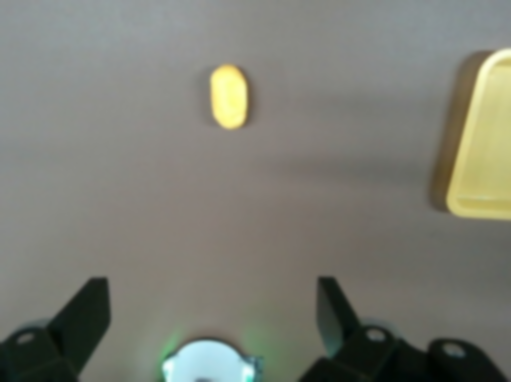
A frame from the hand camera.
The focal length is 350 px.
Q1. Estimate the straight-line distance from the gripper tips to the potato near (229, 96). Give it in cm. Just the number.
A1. 38.5

